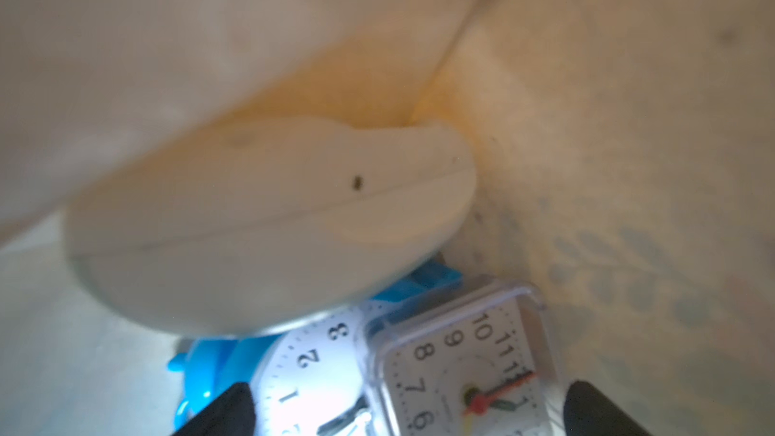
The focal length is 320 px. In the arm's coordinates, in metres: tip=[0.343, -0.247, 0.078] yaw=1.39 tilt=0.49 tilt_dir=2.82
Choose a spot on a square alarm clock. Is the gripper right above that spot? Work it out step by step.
Square alarm clock: at (460, 396)
Where the gripper would land: (405, 382)
Offset right in the image ~ 0.020 m
Offset up in the image ~ -0.007 m
Image right, in the arm's axes = (cos(yaw), sin(yaw)) = (cos(1.39), sin(1.39)) = (0.180, 0.984)
Image up, in the arm's axes = (-sin(yaw), cos(yaw)) = (-0.984, 0.180)
Move = offset right * image right + offset up * image up = 0.020 * (0.180, 0.984) + (-0.007) * (-0.984, 0.180) = (0.010, 0.018) m
Target = tip + move = (0.343, -0.247) + (0.010, 0.018) = (0.353, -0.229) m
Distance to move = sqrt(0.010**2 + 0.018**2) = 0.021 m
Lined up (within 0.02 m)? 0.021 >= 0.02, so no
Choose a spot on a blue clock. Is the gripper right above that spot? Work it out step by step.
Blue clock: at (215, 364)
Where the gripper would land: (405, 382)
Offset right in the image ~ -0.075 m
Offset up in the image ~ -0.005 m (as if seen from straight overhead; perspective puts the point's pixel above the landing spot)
Image right, in the arm's axes = (cos(yaw), sin(yaw)) = (cos(1.39), sin(1.39)) = (0.180, 0.984)
Image up, in the arm's axes = (-sin(yaw), cos(yaw)) = (-0.984, 0.180)
Move = offset right * image right + offset up * image up = -0.075 * (0.180, 0.984) + (-0.005) * (-0.984, 0.180) = (-0.009, -0.075) m
Target = tip + move = (0.343, -0.247) + (-0.009, -0.075) = (0.334, -0.322) m
Distance to move = sqrt((-0.009)**2 + (-0.075)**2) = 0.076 m
Lined up (within 0.02 m)? 0.076 >= 0.02, so no
